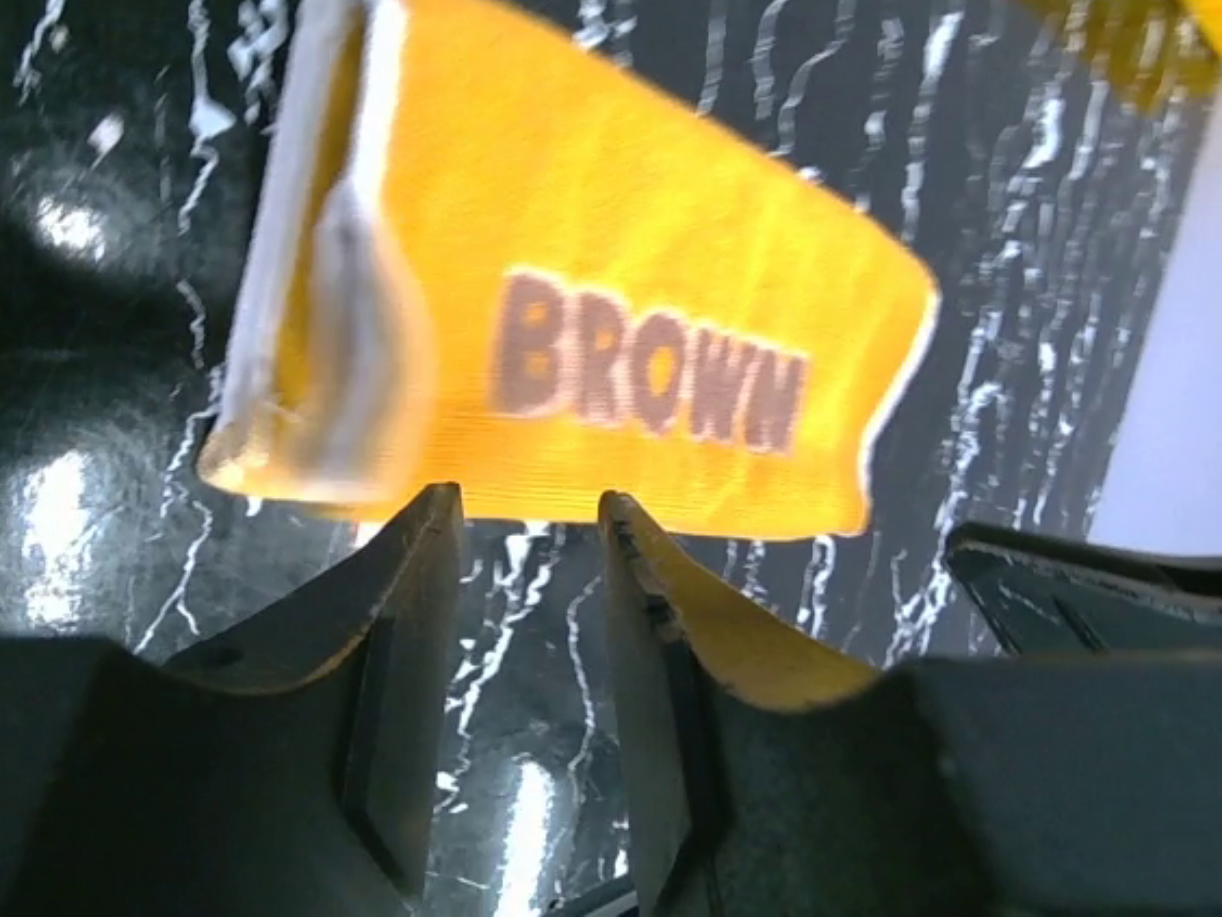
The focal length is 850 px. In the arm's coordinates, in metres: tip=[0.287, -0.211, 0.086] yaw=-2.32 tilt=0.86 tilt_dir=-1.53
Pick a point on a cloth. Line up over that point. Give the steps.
Cloth: at (534, 289)
Going straight down, the gripper lands at: (368, 428)
Gap right in the image ≈ 0.048 m
Gap up in the image ≈ 0.027 m
Image right, in the arm's axes = (cos(yaw), sin(yaw)) = (cos(-2.32), sin(-2.32)) = (-0.681, -0.732)
Image up, in the arm's axes = (-sin(yaw), cos(yaw)) = (0.732, -0.681)
Move = gap right × image right + gap up × image up = 0.048 × (-0.681, -0.732) + 0.027 × (0.732, -0.681) = (-0.013, -0.054) m
Goal = tip + move = (0.287, -0.211) + (-0.013, -0.054) = (0.274, -0.265) m
Length of the move = √((-0.013)² + (-0.054)²) = 0.056 m
Already lined up (within 0.02 m)? 0.056 ≥ 0.02, so no
